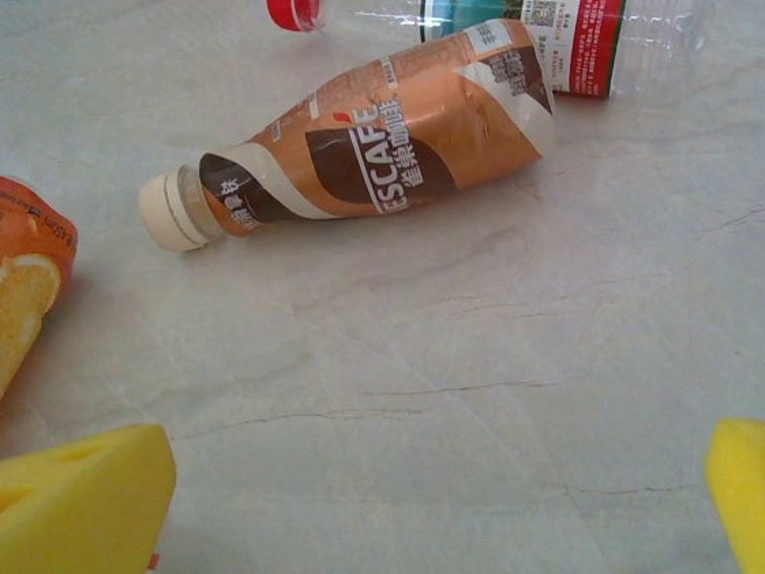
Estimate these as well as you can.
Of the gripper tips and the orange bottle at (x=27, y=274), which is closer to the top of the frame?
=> the orange bottle at (x=27, y=274)
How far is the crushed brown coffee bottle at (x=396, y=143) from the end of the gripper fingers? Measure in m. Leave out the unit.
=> 0.122
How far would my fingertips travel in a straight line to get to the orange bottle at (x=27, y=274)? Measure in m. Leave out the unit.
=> 0.169
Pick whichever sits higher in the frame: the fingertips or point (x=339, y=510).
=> the fingertips
